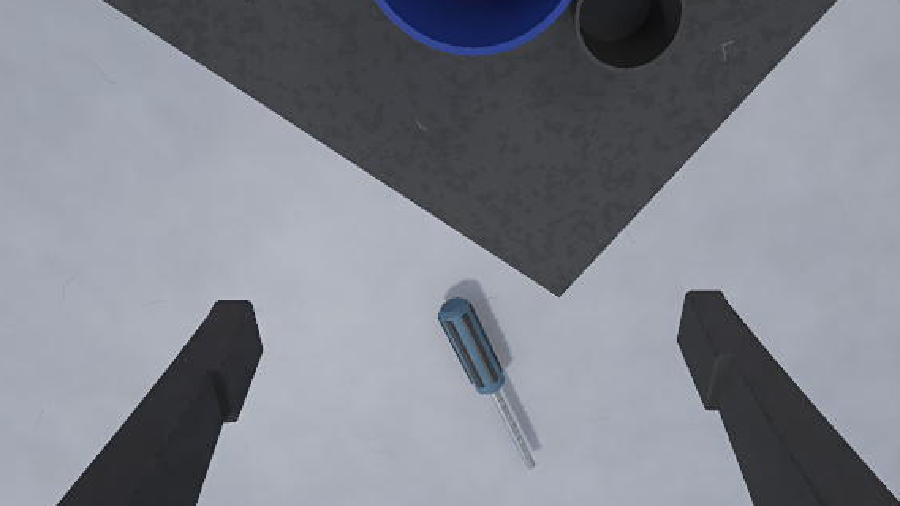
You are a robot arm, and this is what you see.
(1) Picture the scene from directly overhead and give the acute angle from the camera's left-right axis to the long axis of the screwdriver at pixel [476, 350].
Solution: 67°.
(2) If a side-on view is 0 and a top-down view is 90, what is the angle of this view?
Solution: 61°.
